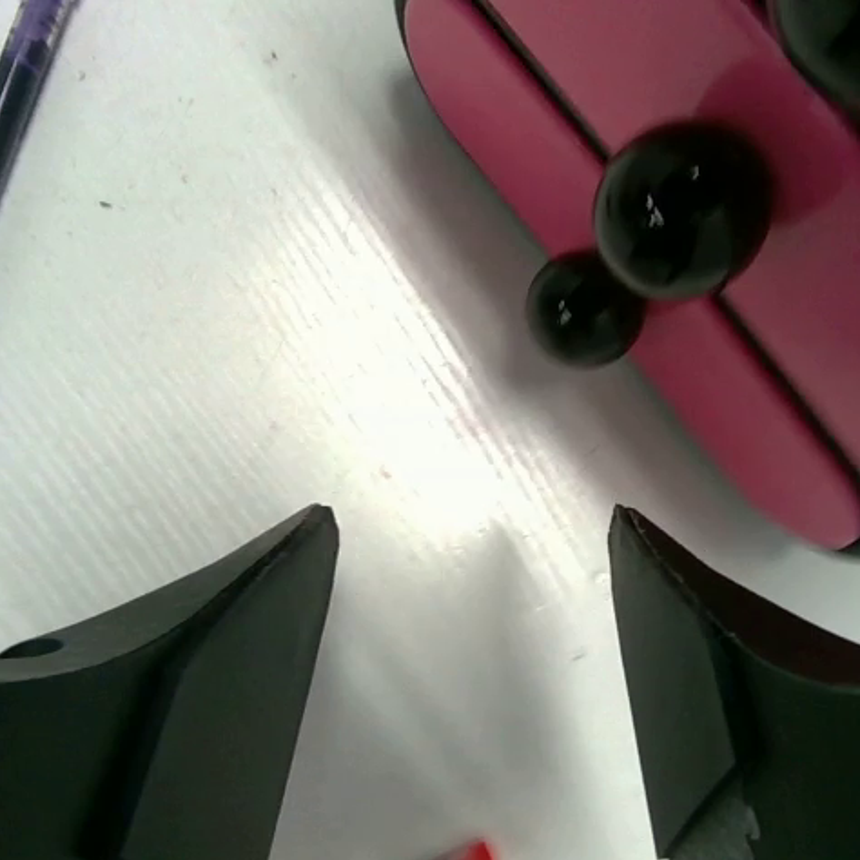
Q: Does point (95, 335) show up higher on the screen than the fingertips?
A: yes
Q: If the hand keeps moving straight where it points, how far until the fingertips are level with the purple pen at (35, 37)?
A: 12.9 centimeters
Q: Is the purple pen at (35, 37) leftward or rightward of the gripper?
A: left
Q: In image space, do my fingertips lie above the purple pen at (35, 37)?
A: no
